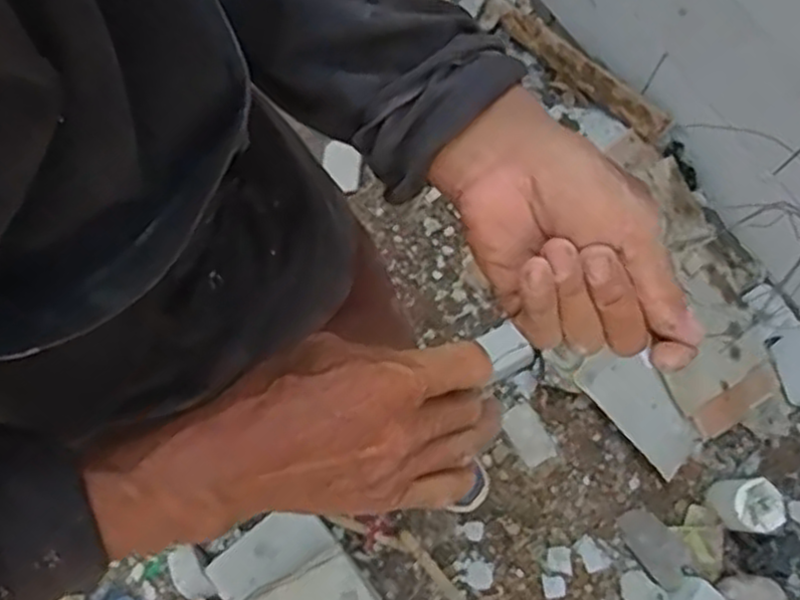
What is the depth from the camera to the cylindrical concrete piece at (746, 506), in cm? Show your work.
Edge pixels: (707, 504), (786, 504)
Real span across the view ≈ 13.5 cm
Apparent span = 786 − 707 = 79 px
Focal length ≈ 760 px
Depth = focal length × real span ÷ apparent span = 760 × 13.5 ÷ 79 = 129.9 cm
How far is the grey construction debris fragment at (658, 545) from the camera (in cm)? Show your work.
Edge pixels: (621, 515), (681, 584)
Real span across the view ≈ 16.1 cm
Apparent span = √((681 − 621)² + (584 − 515)²) = 91 px
Depth = focal length × real span ÷ apparent span = 760 × 16.1 ÷ 91 = 134.5 cm
